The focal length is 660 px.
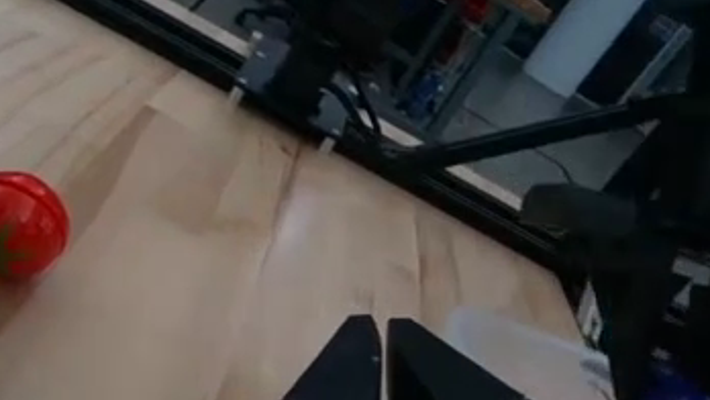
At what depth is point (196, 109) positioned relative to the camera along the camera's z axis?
621mm

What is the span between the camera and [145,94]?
0.589 metres

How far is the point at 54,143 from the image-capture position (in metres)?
0.454

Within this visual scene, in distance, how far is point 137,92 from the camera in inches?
22.96

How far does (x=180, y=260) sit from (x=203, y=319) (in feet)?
0.171

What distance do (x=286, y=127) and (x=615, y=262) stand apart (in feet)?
1.451

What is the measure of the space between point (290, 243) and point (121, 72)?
0.781ft

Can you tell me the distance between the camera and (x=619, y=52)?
5.418m

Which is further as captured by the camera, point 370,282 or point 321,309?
point 370,282

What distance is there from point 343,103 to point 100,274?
40.7cm

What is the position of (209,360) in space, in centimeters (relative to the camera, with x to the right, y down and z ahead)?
(-8.2, 9.0, 36.3)

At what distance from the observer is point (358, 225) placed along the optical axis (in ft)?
1.985

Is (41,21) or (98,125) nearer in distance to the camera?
(98,125)

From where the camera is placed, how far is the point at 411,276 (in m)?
0.583

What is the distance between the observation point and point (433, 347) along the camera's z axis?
92 mm

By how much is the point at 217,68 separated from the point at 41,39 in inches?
6.91

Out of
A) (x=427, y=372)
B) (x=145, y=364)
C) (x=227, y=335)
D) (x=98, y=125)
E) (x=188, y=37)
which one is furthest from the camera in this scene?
(x=188, y=37)

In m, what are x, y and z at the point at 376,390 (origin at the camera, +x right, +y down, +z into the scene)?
(0.002, 0.023, 0.078)

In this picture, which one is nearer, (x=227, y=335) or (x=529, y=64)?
(x=227, y=335)

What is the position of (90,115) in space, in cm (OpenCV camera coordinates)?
(-20.7, -6.6, 51.1)

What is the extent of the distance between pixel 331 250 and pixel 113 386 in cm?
25.5

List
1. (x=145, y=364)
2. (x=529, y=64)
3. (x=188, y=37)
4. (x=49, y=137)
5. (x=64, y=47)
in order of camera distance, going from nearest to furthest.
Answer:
(x=145, y=364), (x=49, y=137), (x=64, y=47), (x=188, y=37), (x=529, y=64)

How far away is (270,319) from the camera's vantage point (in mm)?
425
